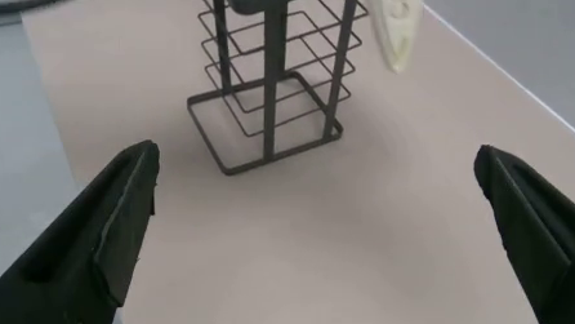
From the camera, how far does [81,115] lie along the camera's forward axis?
0.497 metres

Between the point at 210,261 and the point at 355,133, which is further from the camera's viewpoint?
the point at 355,133

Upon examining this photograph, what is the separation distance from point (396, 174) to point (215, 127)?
22.7 cm

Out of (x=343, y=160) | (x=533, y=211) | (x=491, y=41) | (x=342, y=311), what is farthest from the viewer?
(x=491, y=41)

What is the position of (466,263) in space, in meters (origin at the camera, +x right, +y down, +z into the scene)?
(0.187, 0.107, 0.439)

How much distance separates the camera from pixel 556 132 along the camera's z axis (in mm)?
581

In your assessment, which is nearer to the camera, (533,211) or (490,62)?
(533,211)

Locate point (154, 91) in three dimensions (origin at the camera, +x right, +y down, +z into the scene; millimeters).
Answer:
(-173, -92, 543)

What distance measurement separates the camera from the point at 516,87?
0.647 m

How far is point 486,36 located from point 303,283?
20.26 inches

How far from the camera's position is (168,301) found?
0.372m

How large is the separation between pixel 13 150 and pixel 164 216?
1321mm

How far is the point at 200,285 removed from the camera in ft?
1.260

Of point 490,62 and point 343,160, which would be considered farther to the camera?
point 490,62

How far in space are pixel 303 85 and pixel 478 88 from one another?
0.895 feet

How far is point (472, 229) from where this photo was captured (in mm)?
471

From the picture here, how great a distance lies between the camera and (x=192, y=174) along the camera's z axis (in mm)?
464

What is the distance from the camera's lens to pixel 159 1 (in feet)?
2.226

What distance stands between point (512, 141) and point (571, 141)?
0.090 metres

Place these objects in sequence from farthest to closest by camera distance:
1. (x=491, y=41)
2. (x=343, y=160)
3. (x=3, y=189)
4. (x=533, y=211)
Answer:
(x=3, y=189)
(x=491, y=41)
(x=343, y=160)
(x=533, y=211)

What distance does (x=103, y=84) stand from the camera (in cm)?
53.6

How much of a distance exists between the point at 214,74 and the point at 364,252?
31.4cm

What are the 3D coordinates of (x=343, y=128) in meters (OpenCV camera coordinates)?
(0.072, -0.044, 0.547)
